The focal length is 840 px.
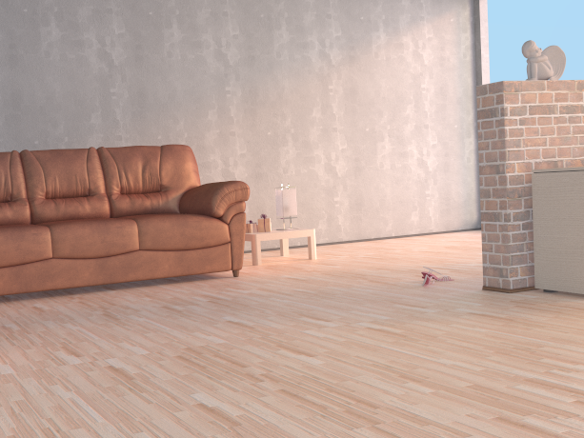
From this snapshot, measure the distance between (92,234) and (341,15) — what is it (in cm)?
387

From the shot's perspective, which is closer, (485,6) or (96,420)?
(96,420)

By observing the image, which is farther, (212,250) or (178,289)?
(212,250)

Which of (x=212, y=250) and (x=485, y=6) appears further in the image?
(x=485, y=6)

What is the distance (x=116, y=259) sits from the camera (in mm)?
5327

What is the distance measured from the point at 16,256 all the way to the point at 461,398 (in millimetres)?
3407

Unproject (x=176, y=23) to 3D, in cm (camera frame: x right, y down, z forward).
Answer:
(-100, -168, 733)

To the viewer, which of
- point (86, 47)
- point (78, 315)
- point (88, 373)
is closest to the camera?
point (88, 373)

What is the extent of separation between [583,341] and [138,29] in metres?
5.14

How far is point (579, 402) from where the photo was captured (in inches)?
90.1

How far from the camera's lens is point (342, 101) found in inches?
319

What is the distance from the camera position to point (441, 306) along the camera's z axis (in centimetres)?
403

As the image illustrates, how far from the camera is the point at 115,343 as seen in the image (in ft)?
11.5

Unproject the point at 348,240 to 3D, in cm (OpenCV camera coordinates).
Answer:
(54, 21, 816)

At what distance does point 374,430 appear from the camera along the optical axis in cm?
211

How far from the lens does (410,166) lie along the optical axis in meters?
8.48

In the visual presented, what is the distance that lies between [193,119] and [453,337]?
4.60m

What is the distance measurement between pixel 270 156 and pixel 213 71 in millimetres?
915

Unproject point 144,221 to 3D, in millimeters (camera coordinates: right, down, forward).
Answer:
(-956, 15, 5428)

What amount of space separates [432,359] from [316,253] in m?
4.30

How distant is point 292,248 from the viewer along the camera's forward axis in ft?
25.6

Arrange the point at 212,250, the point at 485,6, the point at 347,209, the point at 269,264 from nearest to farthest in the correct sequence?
the point at 212,250
the point at 269,264
the point at 347,209
the point at 485,6

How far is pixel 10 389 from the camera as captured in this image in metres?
2.74
